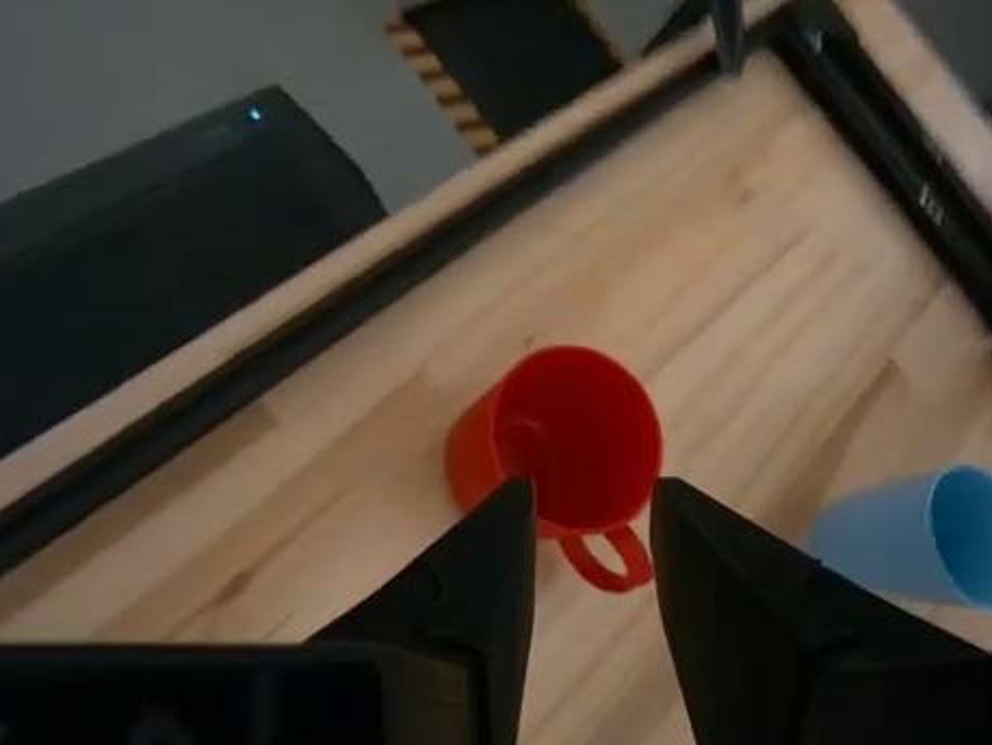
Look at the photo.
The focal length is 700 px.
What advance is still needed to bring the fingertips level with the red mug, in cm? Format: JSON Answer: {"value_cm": 25.8}
